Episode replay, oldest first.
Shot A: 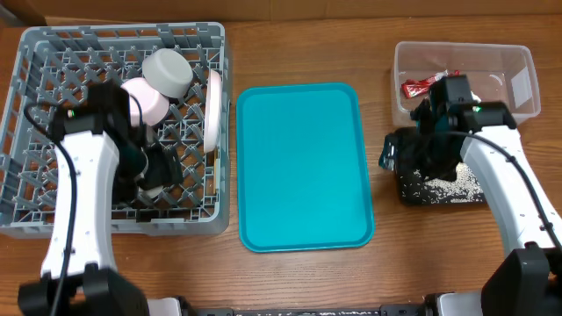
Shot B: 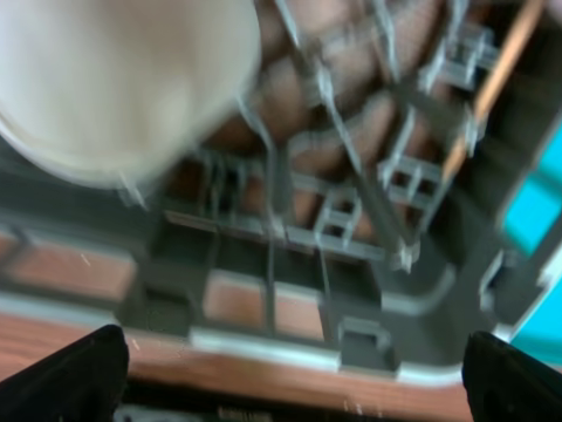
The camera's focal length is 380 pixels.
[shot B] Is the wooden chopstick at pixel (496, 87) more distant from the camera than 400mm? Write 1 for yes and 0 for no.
0

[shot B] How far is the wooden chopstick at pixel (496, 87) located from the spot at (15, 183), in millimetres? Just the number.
245

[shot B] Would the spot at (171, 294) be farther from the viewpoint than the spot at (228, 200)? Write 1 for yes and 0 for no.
0

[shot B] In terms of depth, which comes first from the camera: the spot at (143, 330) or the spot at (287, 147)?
spot at (143, 330)

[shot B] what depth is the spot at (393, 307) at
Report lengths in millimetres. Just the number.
201

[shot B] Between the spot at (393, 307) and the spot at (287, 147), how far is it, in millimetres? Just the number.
105

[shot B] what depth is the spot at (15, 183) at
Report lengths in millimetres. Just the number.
194

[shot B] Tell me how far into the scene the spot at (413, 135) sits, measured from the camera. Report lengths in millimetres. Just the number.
212

